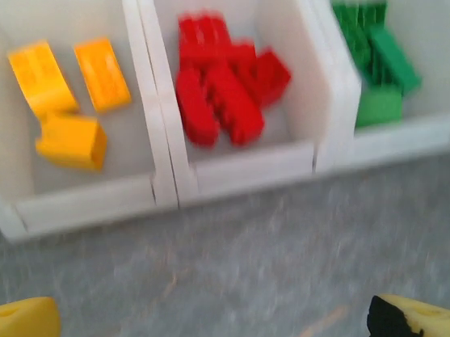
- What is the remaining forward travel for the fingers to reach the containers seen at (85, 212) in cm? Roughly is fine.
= 12
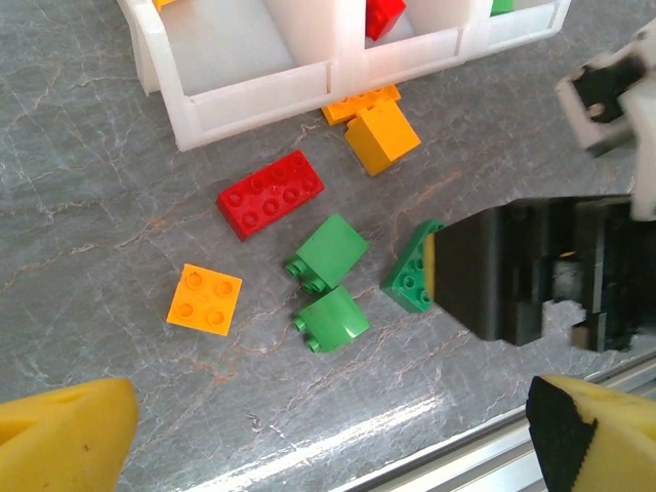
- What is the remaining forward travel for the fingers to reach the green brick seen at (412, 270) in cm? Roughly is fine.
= 18
